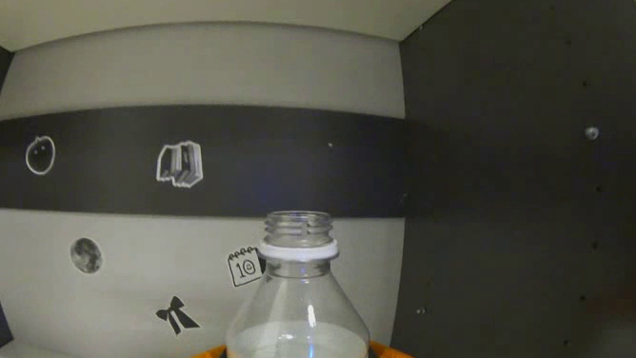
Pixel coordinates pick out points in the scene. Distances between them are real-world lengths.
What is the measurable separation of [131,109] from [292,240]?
24.3 centimetres

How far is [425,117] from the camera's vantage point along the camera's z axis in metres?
0.281

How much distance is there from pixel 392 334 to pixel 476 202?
202 millimetres

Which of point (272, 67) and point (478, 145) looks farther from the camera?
point (272, 67)

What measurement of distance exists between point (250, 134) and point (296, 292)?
0.659 ft

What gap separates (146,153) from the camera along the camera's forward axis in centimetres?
25.1

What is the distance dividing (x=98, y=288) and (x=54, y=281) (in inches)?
2.38

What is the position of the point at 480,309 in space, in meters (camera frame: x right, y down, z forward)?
(0.120, 0.104, 0.179)

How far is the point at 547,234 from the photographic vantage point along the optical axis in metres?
0.136

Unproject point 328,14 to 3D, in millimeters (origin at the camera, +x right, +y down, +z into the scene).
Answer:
(15, -197, 278)

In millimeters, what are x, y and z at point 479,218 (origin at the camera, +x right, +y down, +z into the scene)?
(119, 30, 200)

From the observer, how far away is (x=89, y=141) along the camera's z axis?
0.775 feet

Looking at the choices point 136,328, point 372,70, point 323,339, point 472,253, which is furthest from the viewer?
point 372,70

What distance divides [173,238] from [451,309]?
255mm

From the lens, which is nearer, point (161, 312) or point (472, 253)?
point (472, 253)

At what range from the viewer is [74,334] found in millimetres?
215

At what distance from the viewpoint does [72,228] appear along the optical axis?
0.227 meters

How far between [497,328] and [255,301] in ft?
0.543

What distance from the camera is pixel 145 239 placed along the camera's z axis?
0.246 meters

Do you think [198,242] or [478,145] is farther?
[198,242]

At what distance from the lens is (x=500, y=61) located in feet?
0.581

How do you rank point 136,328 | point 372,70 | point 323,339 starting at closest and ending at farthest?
point 323,339
point 136,328
point 372,70

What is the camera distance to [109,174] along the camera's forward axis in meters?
0.240
